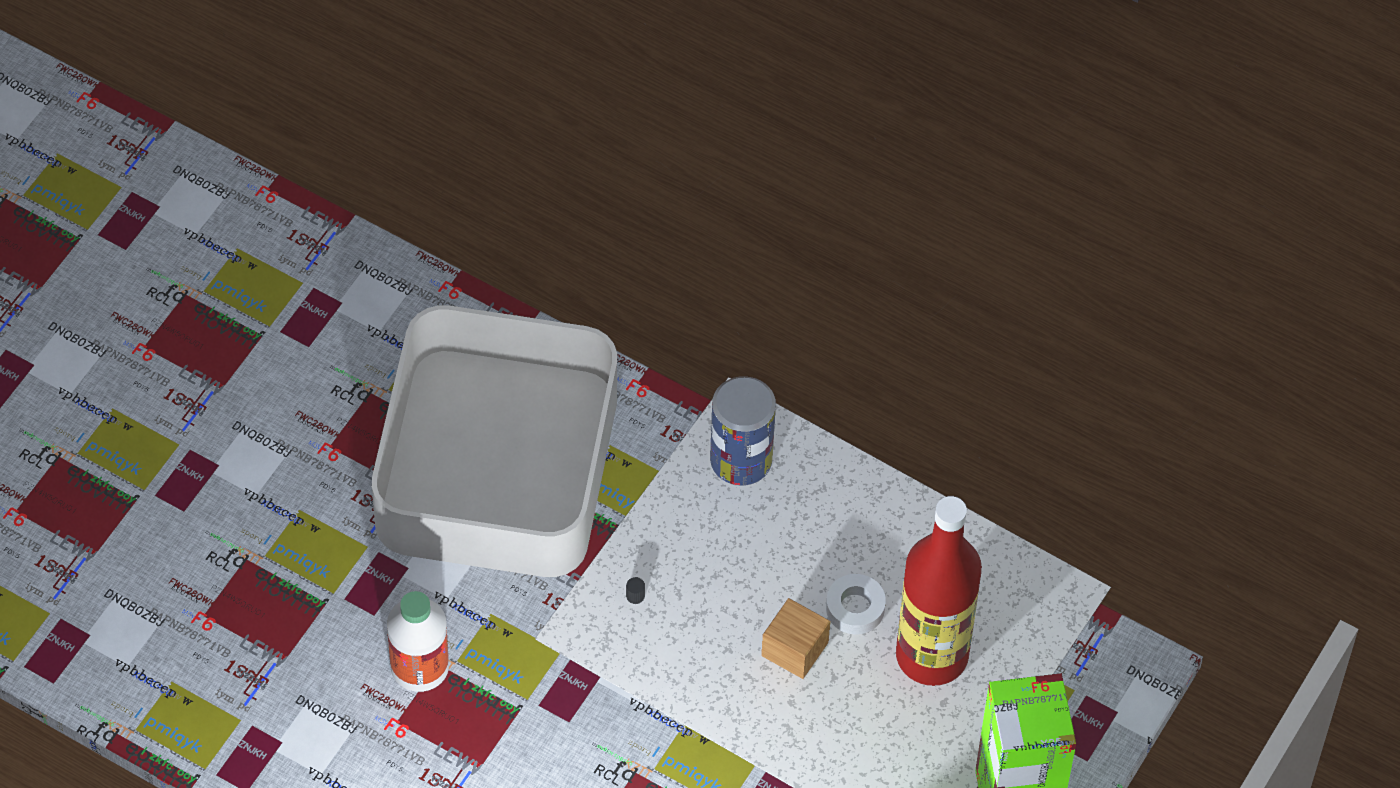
**How far is the bottle @ (939,600) from the box @ (1026,734)? Give it in meters. No need to be exact. Tell me briefly.**
It's about 0.2 m.

**Which object lies further away from the lens, pixel (896,434) or the bottle @ (939,600)? Tell me briefly.**
Pixel (896,434) lies farther out.

**Camera-to-box @ (1026,734) range? Give it in meters. No need to be exact. Tell me briefly.**
The box @ (1026,734) sits about 4.5 m away.

**Give me the direct distance from pixel (1230,536) to pixel (528,361). Give it in meters. No need to be exact. Tell me briefly.**
Estimated: 1.3 m.

**Does pixel (528,361) sit beyond the 10 m mark from the camera?**
No

